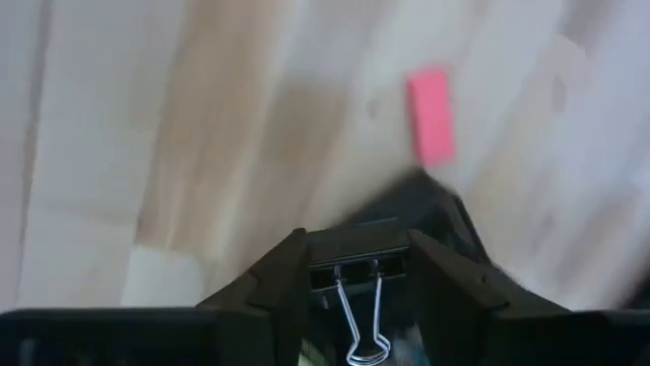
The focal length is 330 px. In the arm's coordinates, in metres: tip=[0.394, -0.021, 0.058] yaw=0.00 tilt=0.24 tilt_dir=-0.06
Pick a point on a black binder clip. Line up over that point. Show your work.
Black binder clip: pixel (358, 249)
Where the gripper would land: (357, 239)
Offset right in the image ≈ -0.003 m
Offset up in the image ≈ 0.001 m
Image right, in the arm's axes = (cos(yaw), sin(yaw)) = (cos(0.00), sin(0.00)) = (1.000, 0.000)
Image up, in the arm's axes = (-sin(yaw), cos(yaw)) = (0.000, 1.000)
Move = offset right · image right + offset up · image up = -0.003 · (1.000, 0.000) + 0.001 · (0.000, 1.000) = (-0.003, 0.001) m
Goal = tip + move = (0.394, -0.021) + (-0.003, 0.001) = (0.391, -0.020) m
Distance to move = √((-0.003)² + 0.001²) = 0.003 m
Lined up before moving (within 0.02 m)? 0.003 < 0.02, so yes
